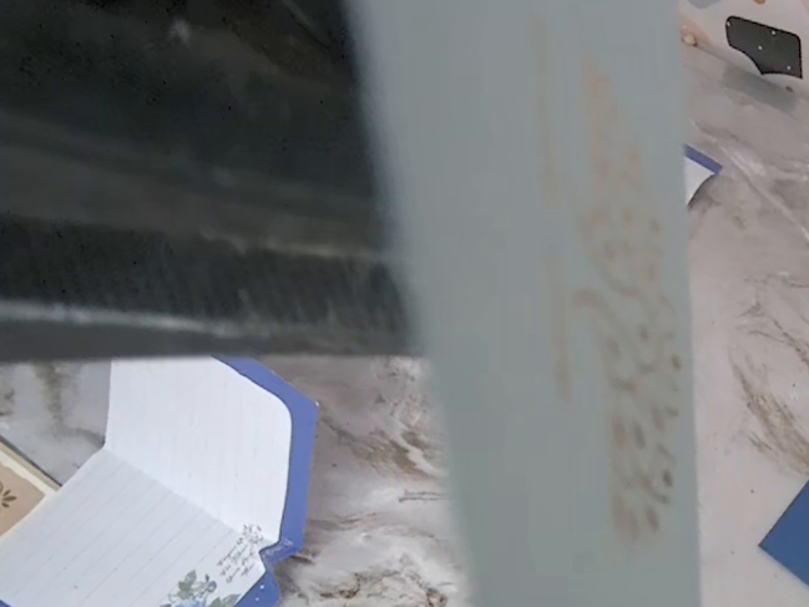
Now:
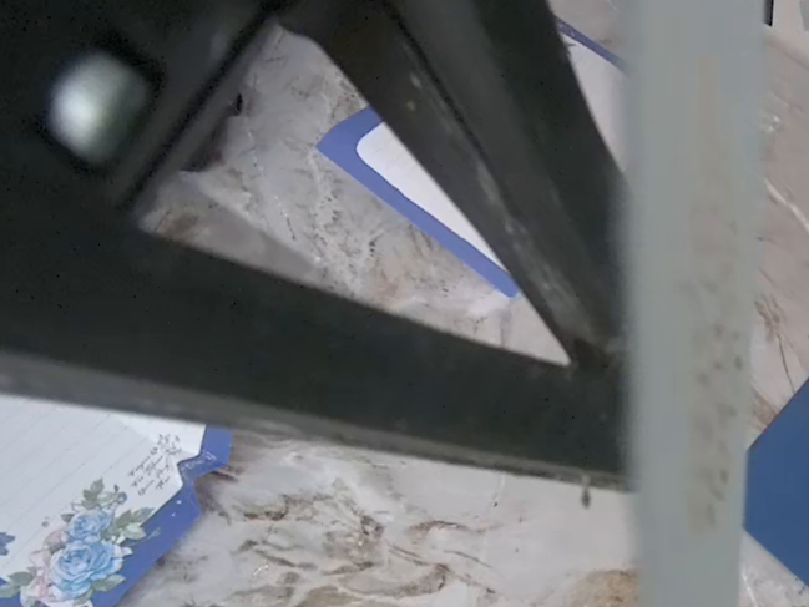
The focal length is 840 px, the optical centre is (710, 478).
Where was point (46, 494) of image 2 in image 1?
[147, 587]
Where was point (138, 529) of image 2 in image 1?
out of view
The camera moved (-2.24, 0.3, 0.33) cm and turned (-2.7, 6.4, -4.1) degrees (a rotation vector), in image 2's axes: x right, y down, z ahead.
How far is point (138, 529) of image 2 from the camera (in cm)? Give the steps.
Match in image 1: out of view, so can't triangulate
Estimated depth ≈ 34.3 cm
